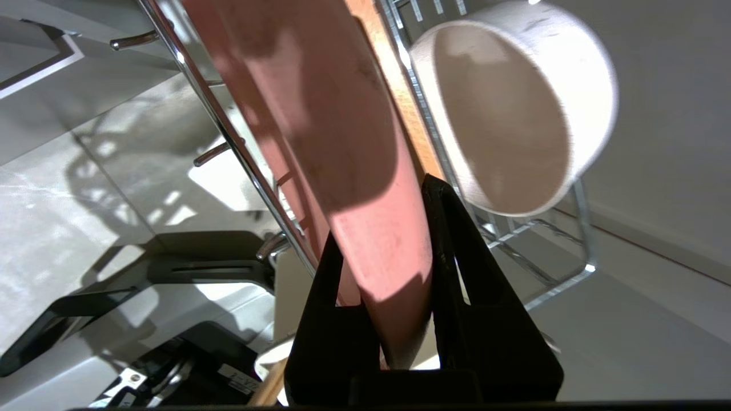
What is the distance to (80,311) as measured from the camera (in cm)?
56.2

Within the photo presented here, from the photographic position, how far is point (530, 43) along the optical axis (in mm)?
162

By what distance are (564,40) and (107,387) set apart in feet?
2.39

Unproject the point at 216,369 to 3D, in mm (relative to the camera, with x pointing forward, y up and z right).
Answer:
(635, -274, -256)

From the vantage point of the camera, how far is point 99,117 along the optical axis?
67.6 centimetres

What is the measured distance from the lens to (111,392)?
579 millimetres

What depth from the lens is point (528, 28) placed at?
0.545 feet

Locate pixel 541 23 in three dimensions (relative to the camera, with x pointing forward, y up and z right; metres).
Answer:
(0.167, 0.084, 0.080)

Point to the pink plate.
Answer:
(319, 115)

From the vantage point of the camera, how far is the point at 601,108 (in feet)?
0.56

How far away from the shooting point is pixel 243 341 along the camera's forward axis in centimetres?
61.5

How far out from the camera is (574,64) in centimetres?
16.4

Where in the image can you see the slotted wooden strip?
[394, 85]
